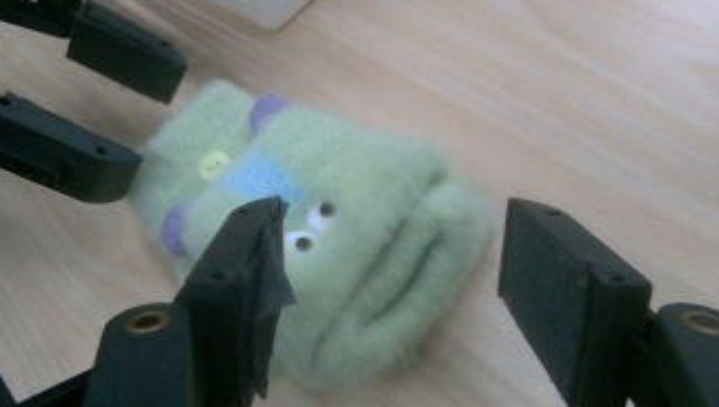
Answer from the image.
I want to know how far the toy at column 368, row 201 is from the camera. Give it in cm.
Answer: 13.1 centimeters
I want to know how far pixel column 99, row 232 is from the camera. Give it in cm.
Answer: 19.6 centimeters
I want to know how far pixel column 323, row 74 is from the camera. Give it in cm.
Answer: 21.4 centimeters
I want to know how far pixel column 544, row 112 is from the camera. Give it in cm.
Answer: 18.6 centimeters
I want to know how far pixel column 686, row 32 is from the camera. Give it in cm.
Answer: 19.1 centimeters
